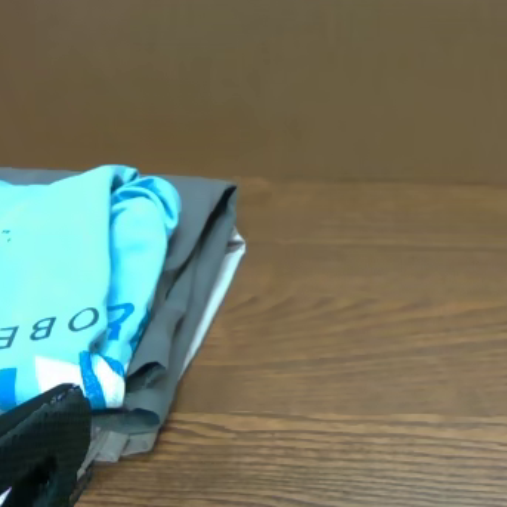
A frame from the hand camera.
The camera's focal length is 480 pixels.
The straight-line distance between the gripper tips and the fabric at (x=2, y=271) is 0.235 m.
